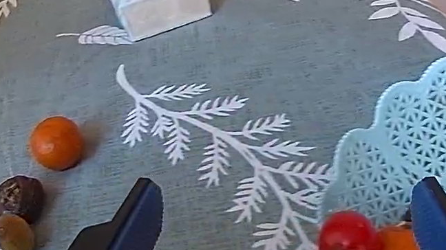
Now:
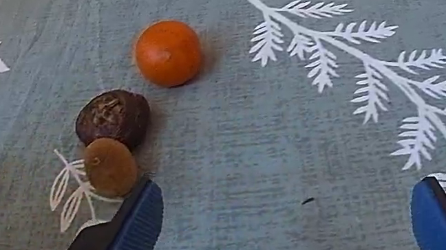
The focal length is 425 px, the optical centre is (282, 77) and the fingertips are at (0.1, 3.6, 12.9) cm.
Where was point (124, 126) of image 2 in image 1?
[22, 204]
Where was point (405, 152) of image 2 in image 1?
[238, 208]
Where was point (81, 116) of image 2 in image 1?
out of view
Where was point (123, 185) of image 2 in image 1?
[24, 248]
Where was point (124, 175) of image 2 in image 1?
[23, 241]
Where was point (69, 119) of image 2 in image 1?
out of view
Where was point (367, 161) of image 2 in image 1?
[206, 218]
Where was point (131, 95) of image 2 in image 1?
[27, 179]
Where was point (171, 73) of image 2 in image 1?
[57, 160]
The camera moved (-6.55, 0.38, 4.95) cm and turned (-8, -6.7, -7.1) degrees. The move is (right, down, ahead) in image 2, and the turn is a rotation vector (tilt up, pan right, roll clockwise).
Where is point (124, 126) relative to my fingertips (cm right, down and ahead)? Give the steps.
Same point in image 1: (22, 204)
Lens distortion: too large to triangulate
Depth ≈ 20.2 cm
Right of the camera ≈ -7.9 cm
Down from the camera ≈ 2.5 cm
From the fingertips = (right, down, depth) - fingertips = (-7.9, 2.5, 20.2) - (0.1, 3.6, 12.9) = (-8.0, -1.1, 7.3) cm
Between the fingers? no
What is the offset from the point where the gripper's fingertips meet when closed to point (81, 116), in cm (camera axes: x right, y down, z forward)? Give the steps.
Same point in image 1: out of view, so can't triangulate
Depth ≈ 20.8 cm
Right of the camera ≈ -10.7 cm
Down from the camera ≈ 2.1 cm
From the fingertips = (right, down, depth) - fingertips = (-10.7, 2.1, 20.8) - (0.1, 3.6, 12.9) = (-10.8, -1.5, 7.9) cm
Between the fingers? no
